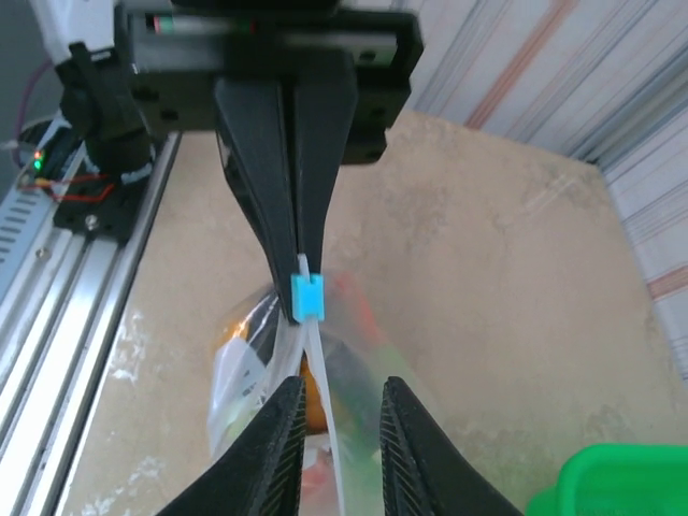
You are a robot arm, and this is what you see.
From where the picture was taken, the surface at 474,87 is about 0.731 m away.
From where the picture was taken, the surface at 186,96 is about 0.138 m away.
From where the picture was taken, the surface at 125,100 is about 0.359 m away.
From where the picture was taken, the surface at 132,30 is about 0.124 m away.
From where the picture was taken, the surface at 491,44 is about 0.666 m away.
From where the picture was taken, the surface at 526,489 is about 0.427 m away.
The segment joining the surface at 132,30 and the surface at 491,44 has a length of 0.674 m.
